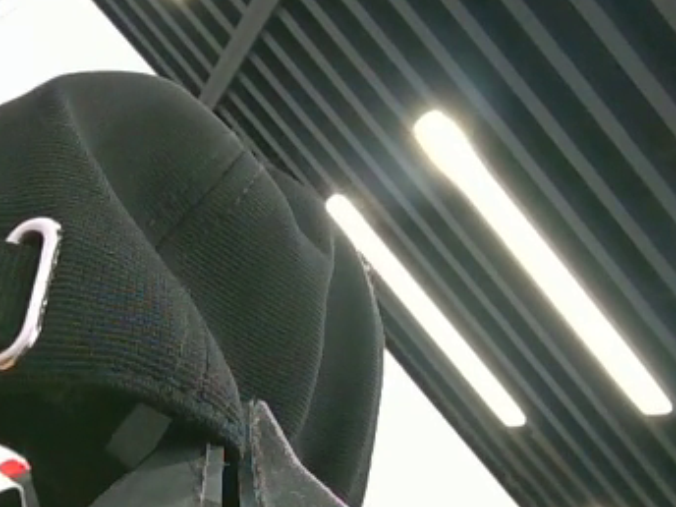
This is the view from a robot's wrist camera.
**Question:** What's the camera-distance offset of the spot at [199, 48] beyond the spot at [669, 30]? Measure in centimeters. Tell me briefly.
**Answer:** My estimate is 125 centimeters.

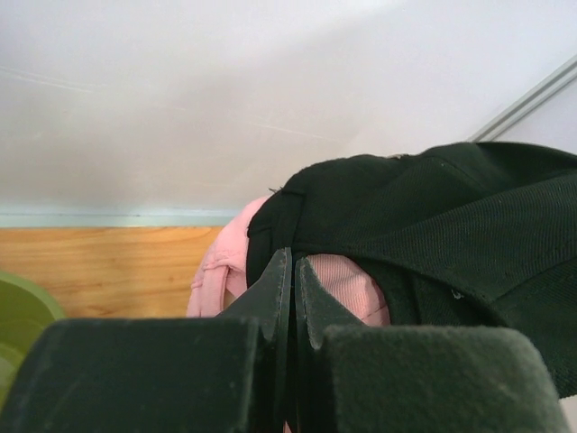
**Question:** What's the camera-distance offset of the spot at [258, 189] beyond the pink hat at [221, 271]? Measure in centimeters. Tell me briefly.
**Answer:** My estimate is 49 centimeters.

